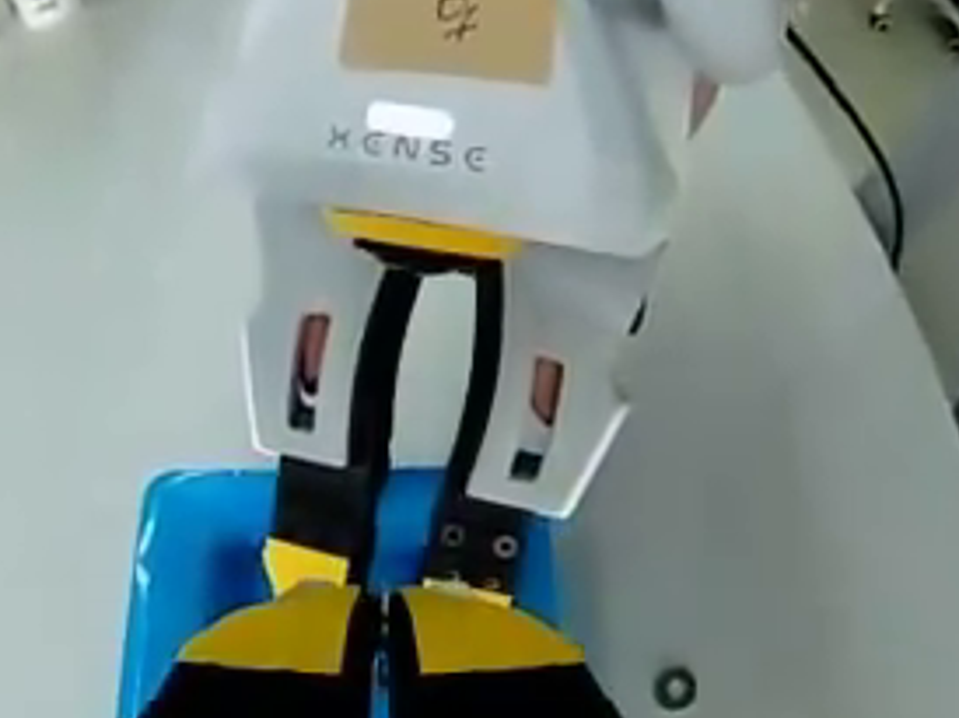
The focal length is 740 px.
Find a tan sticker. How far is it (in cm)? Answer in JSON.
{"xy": [418, 15], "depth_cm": 8.5}
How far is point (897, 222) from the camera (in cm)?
30.8
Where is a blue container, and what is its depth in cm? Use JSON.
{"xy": [201, 534], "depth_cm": 23.2}
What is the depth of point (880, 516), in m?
0.231
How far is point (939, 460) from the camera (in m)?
0.240
